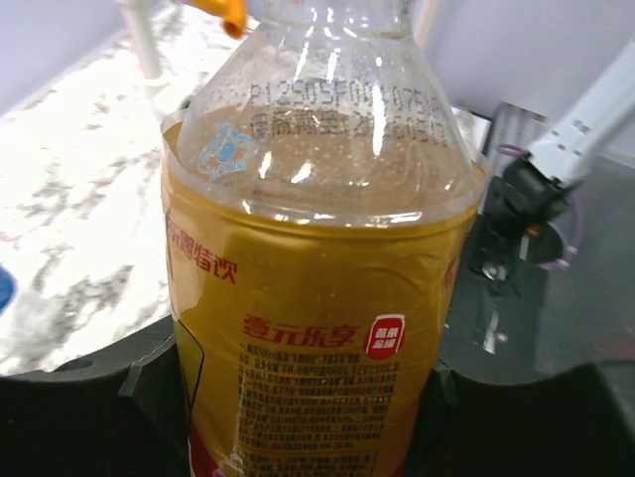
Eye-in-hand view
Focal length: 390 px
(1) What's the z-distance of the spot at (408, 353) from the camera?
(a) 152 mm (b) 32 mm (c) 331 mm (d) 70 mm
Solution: d
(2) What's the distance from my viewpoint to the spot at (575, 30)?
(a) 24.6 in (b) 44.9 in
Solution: a
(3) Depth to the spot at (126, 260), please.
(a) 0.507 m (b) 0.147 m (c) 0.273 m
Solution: a
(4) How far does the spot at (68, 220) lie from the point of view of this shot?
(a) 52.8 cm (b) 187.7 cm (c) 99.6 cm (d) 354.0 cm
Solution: a
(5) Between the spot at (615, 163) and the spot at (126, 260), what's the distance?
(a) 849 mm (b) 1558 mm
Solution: a
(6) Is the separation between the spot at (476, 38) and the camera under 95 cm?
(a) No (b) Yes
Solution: b
